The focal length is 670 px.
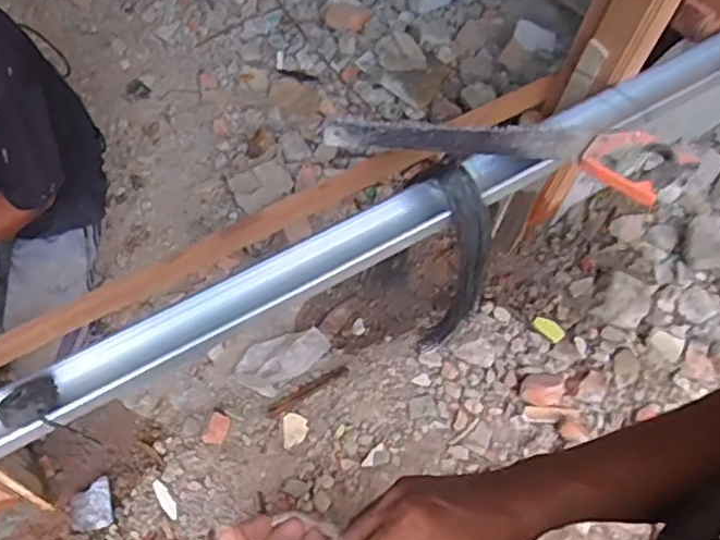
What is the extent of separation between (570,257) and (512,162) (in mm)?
587

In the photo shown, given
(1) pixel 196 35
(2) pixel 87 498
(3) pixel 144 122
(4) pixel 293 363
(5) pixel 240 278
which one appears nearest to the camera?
(5) pixel 240 278

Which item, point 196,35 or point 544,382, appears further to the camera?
point 196,35

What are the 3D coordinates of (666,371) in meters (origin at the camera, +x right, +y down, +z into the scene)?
(0.618, 0.211, 1.473)

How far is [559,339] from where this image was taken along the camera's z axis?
4.837ft

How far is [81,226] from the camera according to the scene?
3.909ft

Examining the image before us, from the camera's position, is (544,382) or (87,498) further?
(544,382)

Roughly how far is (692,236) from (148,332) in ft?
4.07

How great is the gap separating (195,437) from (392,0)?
133.9 cm

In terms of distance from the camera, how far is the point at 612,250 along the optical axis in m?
1.58

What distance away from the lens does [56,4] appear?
192.5cm

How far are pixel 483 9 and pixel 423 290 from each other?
910 mm

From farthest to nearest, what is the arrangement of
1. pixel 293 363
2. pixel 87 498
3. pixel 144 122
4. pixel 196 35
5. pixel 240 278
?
pixel 196 35 → pixel 144 122 → pixel 293 363 → pixel 87 498 → pixel 240 278

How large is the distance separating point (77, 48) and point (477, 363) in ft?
4.59

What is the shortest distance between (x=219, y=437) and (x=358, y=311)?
417 mm

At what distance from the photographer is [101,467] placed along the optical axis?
1.26 metres

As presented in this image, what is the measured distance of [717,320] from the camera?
1.53m

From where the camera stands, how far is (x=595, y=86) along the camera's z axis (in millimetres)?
1223

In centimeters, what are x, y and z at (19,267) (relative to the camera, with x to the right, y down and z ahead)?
(-63.9, -0.6, 117.2)

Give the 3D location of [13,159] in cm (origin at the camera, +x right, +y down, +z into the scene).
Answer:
(-54.2, -17.5, 98.2)

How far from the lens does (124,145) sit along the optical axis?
165.3 centimetres

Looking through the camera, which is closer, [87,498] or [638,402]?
[87,498]

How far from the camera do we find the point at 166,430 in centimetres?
130.8
